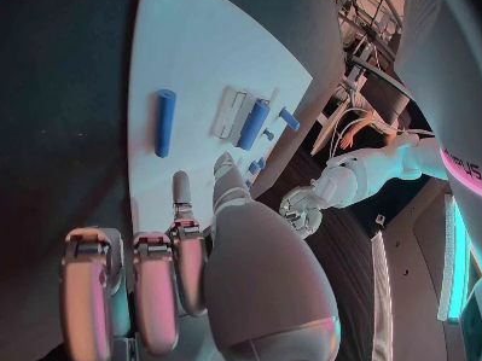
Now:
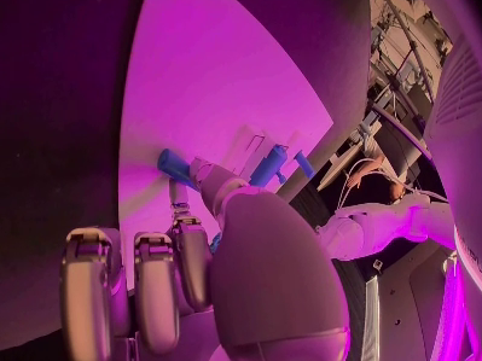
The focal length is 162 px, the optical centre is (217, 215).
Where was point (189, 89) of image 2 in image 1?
[179, 60]
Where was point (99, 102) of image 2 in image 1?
[110, 78]
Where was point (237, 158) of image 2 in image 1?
[225, 117]
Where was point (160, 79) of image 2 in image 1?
[156, 54]
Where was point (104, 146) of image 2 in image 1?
[115, 117]
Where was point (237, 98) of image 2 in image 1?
[218, 63]
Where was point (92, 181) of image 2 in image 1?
[105, 151]
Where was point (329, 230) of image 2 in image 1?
[322, 179]
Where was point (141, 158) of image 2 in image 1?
[146, 124]
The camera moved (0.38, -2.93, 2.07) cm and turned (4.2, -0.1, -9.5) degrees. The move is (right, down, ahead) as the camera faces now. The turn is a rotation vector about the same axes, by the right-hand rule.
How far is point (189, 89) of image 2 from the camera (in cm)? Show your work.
In image 1: (179, 60)
Lens distortion: too large to triangulate
Depth ≈ 8.7 cm
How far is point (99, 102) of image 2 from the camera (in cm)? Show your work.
In image 1: (110, 78)
Lens distortion: too large to triangulate
Depth ≈ 6.4 cm
